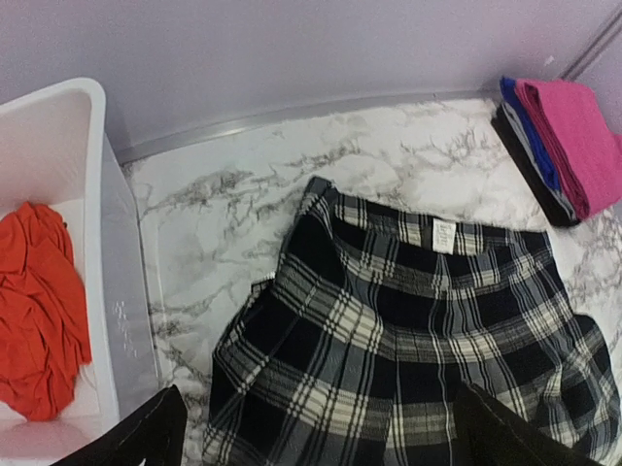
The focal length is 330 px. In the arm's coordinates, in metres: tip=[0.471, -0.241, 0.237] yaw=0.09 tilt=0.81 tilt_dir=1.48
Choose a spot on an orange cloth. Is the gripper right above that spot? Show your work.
Orange cloth: pixel (44, 327)
Where the gripper would land: (283, 379)
Gap right in the picture ≈ -0.236 m
Gap up in the picture ≈ 0.025 m
Picture right, in the arm's axes = (cos(yaw), sin(yaw)) = (cos(0.09), sin(0.09)) = (0.996, 0.090)
Picture up, in the arm's axes = (-sin(yaw), cos(yaw)) = (-0.090, 0.996)
Move = gap right × picture right + gap up × picture up = -0.236 × (0.996, 0.090) + 0.025 × (-0.090, 0.996) = (-0.237, 0.004) m
New position = tip + move = (0.471, -0.241) + (-0.237, 0.004) = (0.234, -0.237) m
Distance to move = √((-0.237)² + 0.004²) = 0.237 m
Lined up (within 0.02 m)? 0.237 ≥ 0.02, so no
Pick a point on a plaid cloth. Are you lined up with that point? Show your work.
Plaid cloth: pixel (346, 354)
Where the gripper would land: (283, 379)
Gap right in the picture ≈ 0.055 m
Gap up in the picture ≈ 0.020 m
Picture right, in the arm's axes = (cos(yaw), sin(yaw)) = (cos(0.09), sin(0.09)) = (0.996, 0.090)
Picture up, in the arm's axes = (-sin(yaw), cos(yaw)) = (-0.090, 0.996)
Move = gap right × picture right + gap up × picture up = 0.055 × (0.996, 0.090) + 0.020 × (-0.090, 0.996) = (0.053, 0.025) m
New position = tip + move = (0.471, -0.241) + (0.053, 0.025) = (0.524, -0.216) m
Distance to move = √(0.053² + 0.025²) = 0.059 m
Lined up (within 0.02 m)? 0.059 ≥ 0.02, so no
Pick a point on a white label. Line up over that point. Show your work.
White label: pixel (443, 232)
Where the gripper would land: (283, 379)
Gap right in the picture ≈ 0.197 m
Gap up in the picture ≈ 0.160 m
Picture right, in the arm's axes = (cos(yaw), sin(yaw)) = (cos(0.09), sin(0.09)) = (0.996, 0.090)
Picture up, in the arm's axes = (-sin(yaw), cos(yaw)) = (-0.090, 0.996)
Move = gap right × picture right + gap up × picture up = 0.197 × (0.996, 0.090) + 0.160 × (-0.090, 0.996) = (0.182, 0.177) m
New position = tip + move = (0.471, -0.241) + (0.182, 0.177) = (0.653, -0.064) m
Distance to move = √(0.182² + 0.177²) = 0.254 m
Lined up already (within 0.02 m)? 0.254 ≥ 0.02, so no
